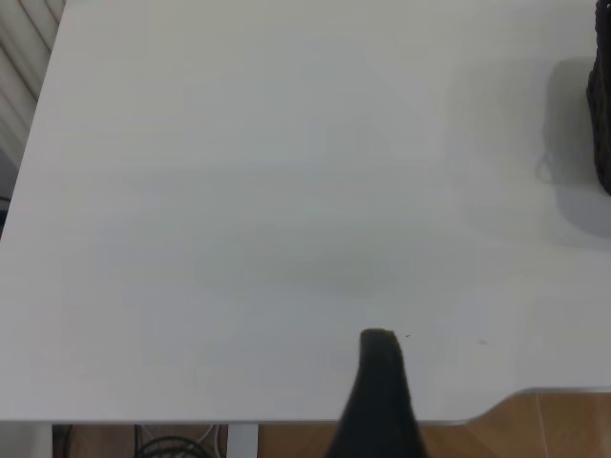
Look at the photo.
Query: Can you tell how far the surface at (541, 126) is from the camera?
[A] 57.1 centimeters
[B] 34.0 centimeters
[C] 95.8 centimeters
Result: [A] 57.1 centimeters
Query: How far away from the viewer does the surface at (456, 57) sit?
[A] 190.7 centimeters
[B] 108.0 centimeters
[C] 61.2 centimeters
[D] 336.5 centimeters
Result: [C] 61.2 centimeters
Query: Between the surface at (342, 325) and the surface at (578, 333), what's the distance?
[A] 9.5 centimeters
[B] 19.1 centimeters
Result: [B] 19.1 centimeters
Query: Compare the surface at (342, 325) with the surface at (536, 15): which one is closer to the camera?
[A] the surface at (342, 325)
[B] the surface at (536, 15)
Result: [A] the surface at (342, 325)
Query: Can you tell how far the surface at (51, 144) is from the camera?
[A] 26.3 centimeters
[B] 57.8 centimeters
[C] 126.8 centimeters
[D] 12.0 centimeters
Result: [B] 57.8 centimeters
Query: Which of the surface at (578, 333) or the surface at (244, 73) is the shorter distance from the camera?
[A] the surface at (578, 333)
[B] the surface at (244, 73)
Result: [A] the surface at (578, 333)
